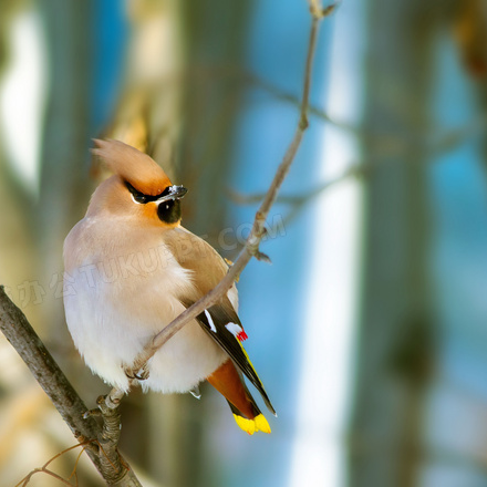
How about the bird near x=152, y=290, does it exceed 0.2 m across? Yes or no?
no
